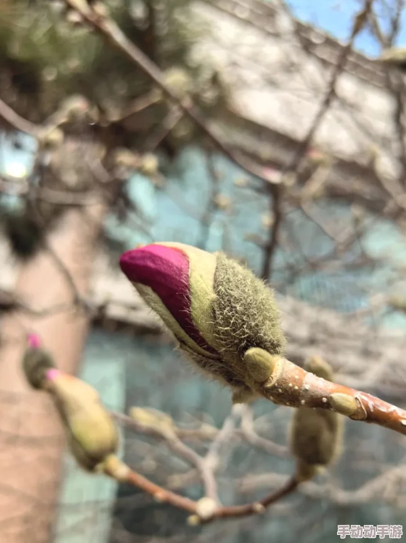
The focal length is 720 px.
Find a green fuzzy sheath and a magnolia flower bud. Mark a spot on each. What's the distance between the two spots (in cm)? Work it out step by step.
Green fuzzy sheath: pixel (237, 327), depth ~ 11.8 cm
Magnolia flower bud: pixel (209, 310), depth ~ 12.0 cm
Offset across the image ~ 0.5 cm
Depth offset = 12.0 - 11.8 = 0.2 cm
Distance = sqrt(offset across the image**2 + depth offset**2) = sqrt(0.5**2 + 0.2**2) = 0.5 cm
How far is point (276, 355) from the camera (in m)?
0.12
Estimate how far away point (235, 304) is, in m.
0.12
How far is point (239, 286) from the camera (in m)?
0.12
